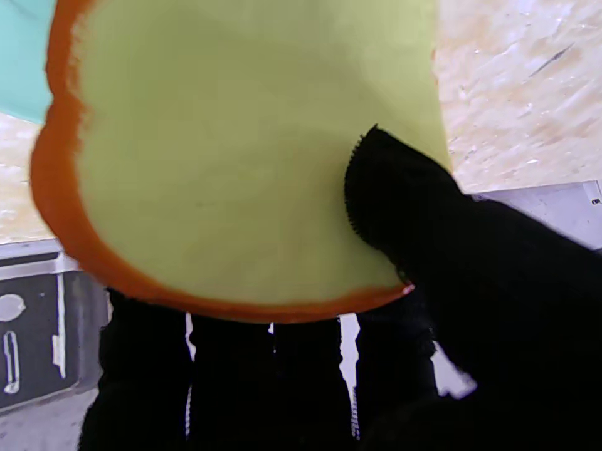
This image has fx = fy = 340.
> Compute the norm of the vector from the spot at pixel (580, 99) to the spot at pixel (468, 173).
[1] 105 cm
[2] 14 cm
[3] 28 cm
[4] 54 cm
2
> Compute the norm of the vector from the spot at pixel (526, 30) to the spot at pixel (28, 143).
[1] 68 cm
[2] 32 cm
2
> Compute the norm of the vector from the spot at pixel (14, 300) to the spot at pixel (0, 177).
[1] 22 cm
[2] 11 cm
2
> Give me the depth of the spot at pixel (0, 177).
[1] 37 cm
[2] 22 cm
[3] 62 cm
2
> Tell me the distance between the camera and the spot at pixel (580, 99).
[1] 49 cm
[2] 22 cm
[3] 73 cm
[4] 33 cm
4
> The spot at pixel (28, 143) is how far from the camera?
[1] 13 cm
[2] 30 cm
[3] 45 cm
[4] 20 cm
4
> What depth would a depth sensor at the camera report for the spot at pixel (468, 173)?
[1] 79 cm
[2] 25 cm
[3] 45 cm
3
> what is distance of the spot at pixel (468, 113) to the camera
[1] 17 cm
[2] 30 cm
2
